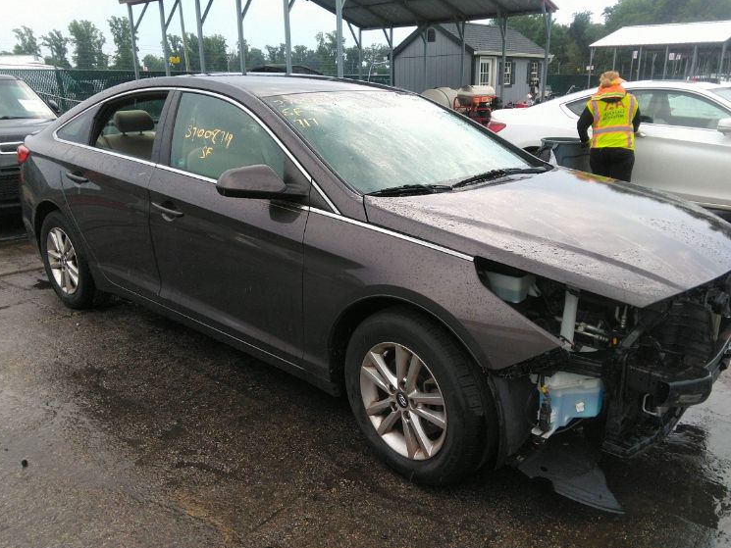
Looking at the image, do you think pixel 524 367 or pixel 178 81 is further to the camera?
pixel 178 81

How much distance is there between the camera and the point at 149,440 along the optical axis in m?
2.91

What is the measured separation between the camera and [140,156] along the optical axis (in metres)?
3.67

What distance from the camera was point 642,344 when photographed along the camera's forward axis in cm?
224

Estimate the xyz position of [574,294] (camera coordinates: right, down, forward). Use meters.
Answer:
(0.75, 0.07, 2.16)

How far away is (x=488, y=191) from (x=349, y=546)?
5.51 ft

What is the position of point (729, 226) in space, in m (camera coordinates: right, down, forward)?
(1.79, -0.23, 2.95)

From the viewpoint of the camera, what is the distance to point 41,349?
3.95 meters

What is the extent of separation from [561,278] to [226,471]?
165 cm

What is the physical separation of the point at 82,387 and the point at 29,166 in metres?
2.02

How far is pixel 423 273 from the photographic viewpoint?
2346mm

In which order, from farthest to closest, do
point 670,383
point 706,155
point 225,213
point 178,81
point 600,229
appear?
point 706,155
point 178,81
point 225,213
point 600,229
point 670,383

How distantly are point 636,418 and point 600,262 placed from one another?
0.59m

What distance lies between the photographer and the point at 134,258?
369cm

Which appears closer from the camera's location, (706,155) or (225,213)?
(225,213)

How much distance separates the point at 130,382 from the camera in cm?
349

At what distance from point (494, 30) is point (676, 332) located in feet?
141

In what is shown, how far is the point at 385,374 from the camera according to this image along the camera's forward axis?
254 cm

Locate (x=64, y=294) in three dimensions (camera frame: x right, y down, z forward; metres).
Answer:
(-2.24, 0.15, 4.57)

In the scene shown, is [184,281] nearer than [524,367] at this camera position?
No

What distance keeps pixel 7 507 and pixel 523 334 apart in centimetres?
214

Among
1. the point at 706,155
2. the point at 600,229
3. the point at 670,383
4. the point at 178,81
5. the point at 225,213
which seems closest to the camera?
the point at 670,383

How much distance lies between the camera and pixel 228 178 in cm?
272
